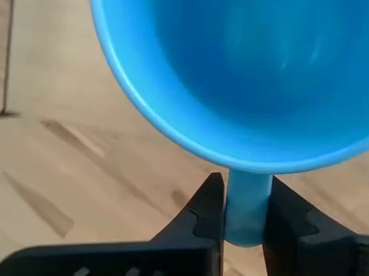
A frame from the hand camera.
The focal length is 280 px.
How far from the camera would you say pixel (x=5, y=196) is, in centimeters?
40.2 centimeters or so.
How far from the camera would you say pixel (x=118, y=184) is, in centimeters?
The depth is 36.7 centimeters.
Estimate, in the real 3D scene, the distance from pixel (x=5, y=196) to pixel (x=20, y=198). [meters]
The distance is about 0.021 meters.
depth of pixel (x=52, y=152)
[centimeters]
I'd say 38.0 centimeters.
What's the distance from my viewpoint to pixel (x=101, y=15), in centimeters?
Close to 7.3 centimeters.
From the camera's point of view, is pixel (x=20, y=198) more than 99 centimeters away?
No.
